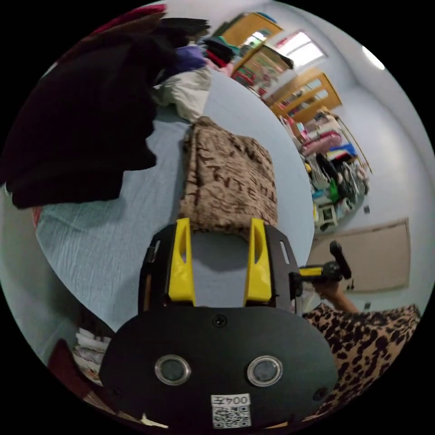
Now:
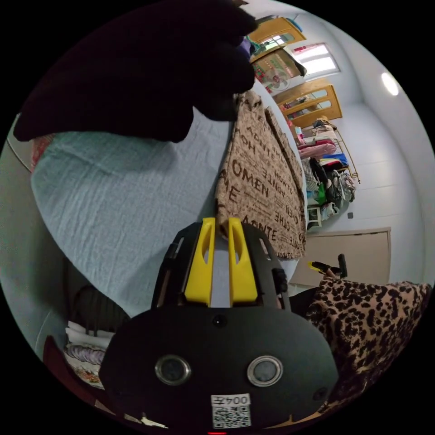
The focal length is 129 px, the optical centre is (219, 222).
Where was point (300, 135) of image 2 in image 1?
[304, 131]
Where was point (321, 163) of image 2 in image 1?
[328, 157]
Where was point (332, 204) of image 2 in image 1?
[346, 199]
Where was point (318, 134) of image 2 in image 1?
[321, 127]
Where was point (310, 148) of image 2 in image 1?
[315, 143]
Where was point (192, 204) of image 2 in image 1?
[139, 226]
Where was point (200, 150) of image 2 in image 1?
[147, 178]
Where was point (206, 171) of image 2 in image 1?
[153, 196]
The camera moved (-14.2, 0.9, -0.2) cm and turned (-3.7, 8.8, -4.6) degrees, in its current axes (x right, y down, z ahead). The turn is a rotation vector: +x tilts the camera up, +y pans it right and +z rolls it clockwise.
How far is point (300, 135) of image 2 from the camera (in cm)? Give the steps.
Match in image 1: (304, 131)
Lens distortion: too large to triangulate
Depth by eye ≈ 205.4 cm
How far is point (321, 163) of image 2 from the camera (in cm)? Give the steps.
Match in image 1: (328, 157)
Lens distortion: too large to triangulate
Depth by eye ≈ 167.4 cm
